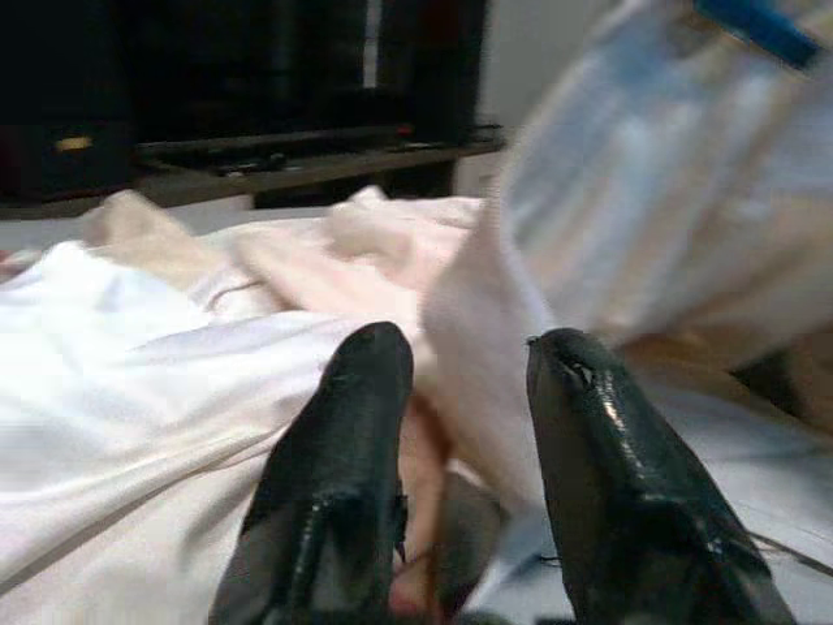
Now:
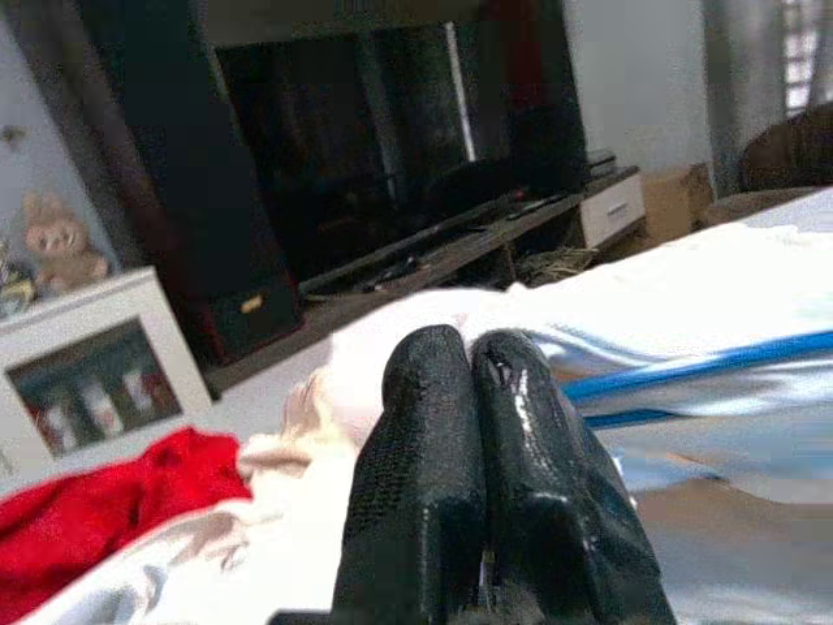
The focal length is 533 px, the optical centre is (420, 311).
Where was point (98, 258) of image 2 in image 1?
out of view
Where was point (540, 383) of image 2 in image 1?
on the gripper
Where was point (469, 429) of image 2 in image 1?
on the gripper
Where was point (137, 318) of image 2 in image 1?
out of view
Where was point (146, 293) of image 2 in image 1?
out of view
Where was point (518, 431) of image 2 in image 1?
on the gripper
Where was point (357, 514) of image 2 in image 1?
on the gripper
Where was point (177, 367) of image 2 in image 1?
out of view
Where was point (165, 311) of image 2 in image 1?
out of view
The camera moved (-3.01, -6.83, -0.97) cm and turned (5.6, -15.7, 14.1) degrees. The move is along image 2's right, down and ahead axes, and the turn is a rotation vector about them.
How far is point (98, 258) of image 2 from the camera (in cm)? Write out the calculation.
In image 1: out of view, so can't triangulate
Depth by eye ~ 124.2 cm
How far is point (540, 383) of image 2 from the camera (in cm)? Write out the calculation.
In image 1: it moves with the camera, so can't triangulate
Depth by eye ~ 7.3 cm
